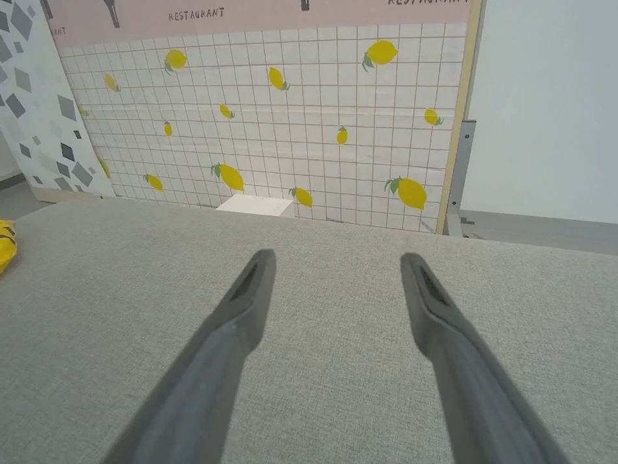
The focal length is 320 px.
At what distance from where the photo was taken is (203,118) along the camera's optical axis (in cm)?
99.3

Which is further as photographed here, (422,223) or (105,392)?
(422,223)

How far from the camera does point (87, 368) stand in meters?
0.267

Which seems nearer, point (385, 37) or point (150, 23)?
point (385, 37)

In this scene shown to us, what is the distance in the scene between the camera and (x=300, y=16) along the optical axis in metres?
0.759

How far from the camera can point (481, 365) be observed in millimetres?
67

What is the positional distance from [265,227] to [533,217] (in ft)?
3.107

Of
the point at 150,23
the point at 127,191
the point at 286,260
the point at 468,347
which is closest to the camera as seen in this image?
the point at 468,347

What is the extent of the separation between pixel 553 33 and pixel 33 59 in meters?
1.601

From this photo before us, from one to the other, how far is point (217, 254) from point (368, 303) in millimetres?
194

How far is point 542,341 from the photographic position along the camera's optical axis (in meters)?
0.253

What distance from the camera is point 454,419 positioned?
0.065 metres

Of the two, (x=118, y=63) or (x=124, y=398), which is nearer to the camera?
(x=124, y=398)

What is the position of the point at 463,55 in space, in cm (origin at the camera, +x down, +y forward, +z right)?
(-39.4, 68.3, 34.6)

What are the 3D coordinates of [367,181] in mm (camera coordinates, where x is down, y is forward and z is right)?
(-146, 911, 172)

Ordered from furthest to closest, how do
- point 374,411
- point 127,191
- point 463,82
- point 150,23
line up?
1. point 127,191
2. point 150,23
3. point 463,82
4. point 374,411

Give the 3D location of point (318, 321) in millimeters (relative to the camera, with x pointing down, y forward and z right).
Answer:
(81, 289, 10)

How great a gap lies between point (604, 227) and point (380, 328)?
1072 mm

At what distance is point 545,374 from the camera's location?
229 mm

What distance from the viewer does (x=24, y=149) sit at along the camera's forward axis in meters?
1.364

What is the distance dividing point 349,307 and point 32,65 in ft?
4.738

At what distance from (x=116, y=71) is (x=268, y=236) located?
3.111 ft

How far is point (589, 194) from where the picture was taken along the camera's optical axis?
886mm
